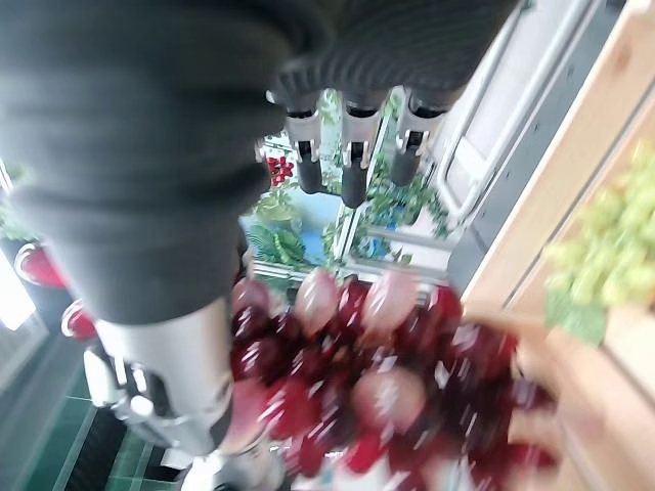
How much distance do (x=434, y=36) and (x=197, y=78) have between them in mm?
50

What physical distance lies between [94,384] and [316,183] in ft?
0.476

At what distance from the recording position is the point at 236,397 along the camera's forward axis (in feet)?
0.482

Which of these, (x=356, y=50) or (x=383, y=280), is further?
(x=383, y=280)

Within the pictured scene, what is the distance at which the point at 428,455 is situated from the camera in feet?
0.452

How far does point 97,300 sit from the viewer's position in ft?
0.215

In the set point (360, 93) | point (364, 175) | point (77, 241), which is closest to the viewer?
point (77, 241)

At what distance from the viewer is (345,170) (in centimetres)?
16.7

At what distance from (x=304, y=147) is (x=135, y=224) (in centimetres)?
13.2

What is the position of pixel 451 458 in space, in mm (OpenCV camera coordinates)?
(60, 85, 140)

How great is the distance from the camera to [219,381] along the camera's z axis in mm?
89

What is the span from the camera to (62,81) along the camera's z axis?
4.0 centimetres

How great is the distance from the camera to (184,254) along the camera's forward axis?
62mm

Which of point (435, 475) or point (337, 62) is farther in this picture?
point (435, 475)

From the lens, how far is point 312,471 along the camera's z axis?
0.141 metres

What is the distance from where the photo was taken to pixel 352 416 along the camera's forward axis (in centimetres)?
13.8

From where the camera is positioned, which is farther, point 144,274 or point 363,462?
point 363,462

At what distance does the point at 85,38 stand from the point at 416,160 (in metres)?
0.139

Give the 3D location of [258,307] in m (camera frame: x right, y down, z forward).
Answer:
(-0.026, 0.022, 0.154)

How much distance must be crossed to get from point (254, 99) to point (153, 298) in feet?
0.142

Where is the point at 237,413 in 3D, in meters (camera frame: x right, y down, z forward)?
(-0.034, 0.070, 0.148)

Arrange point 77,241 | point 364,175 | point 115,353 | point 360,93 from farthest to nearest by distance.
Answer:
1. point 364,175
2. point 360,93
3. point 115,353
4. point 77,241
